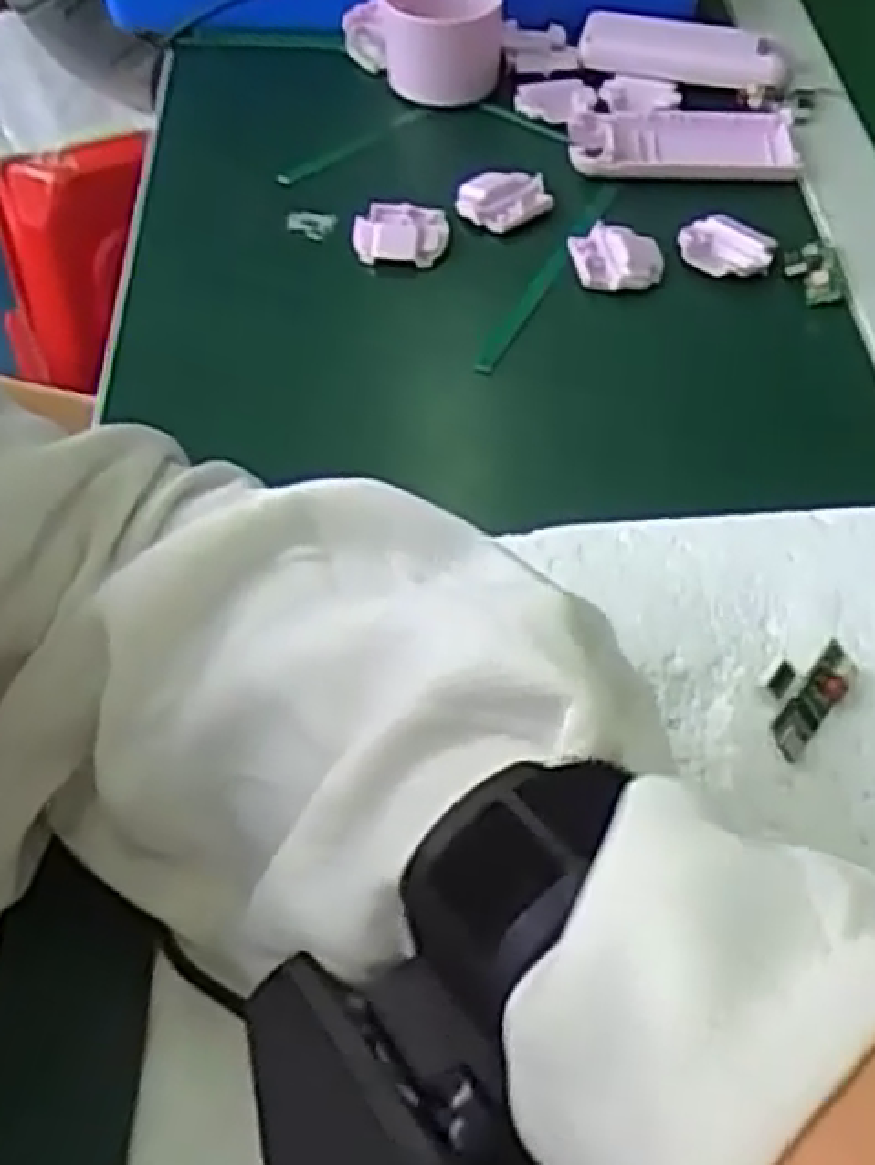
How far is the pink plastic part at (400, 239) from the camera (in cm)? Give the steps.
Edge pixels: (351, 232), (449, 238)
Real span ≈ 4.2 cm
Apparent span = √((449 − 351)² + (238 − 232)²) = 98 px
Focal length ≈ 1210 px
Depth = focal length × real span ÷ apparent span = 1210 × 4.2 ÷ 98 = 51.9 cm
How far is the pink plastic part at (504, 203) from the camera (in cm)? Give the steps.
Edge pixels: (454, 203), (554, 203)
Real span ≈ 4.5 cm
Apparent span = 554 − 454 = 100 px
Depth = focal length × real span ÷ apparent span = 1210 × 4.5 ÷ 100 = 54.5 cm
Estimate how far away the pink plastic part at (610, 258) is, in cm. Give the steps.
Edge pixels: (570, 258), (663, 258)
Real span ≈ 4.0 cm
Apparent span = 663 − 570 = 93 px
Depth = focal length × real span ÷ apparent span = 1210 × 4.0 ÷ 93 = 52.0 cm
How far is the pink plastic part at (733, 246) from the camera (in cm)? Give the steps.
Edge pixels: (680, 229), (767, 272)
Real span ≈ 4.2 cm
Apparent span = √((767 − 680)² + (272 − 229)²) = 97 px
Depth = focal length × real span ÷ apparent span = 1210 × 4.2 ÷ 97 = 52.4 cm
